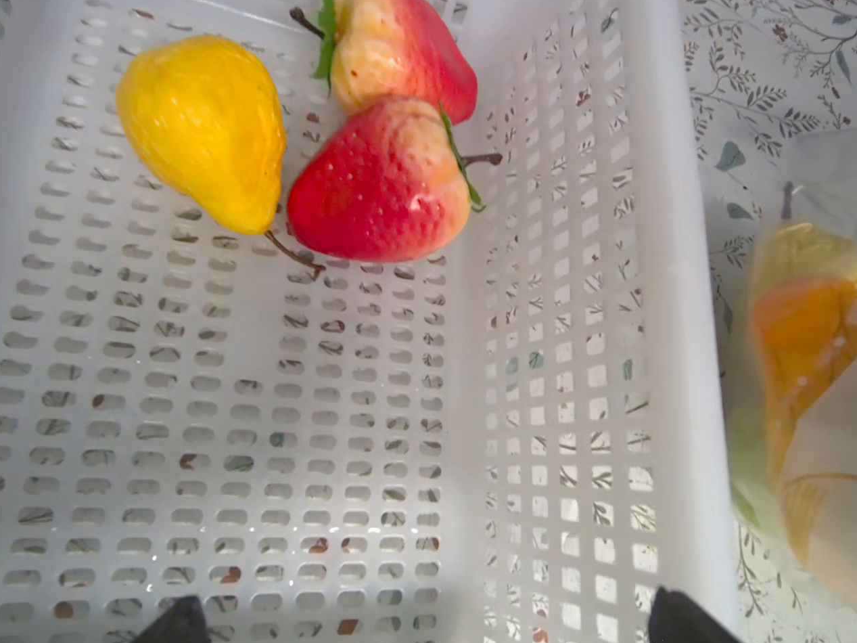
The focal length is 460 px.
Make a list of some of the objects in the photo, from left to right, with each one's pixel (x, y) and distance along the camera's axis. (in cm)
yellow toy fruit: [203, 114]; 15.1 cm
red toy fruit: [391, 185]; 17.3 cm

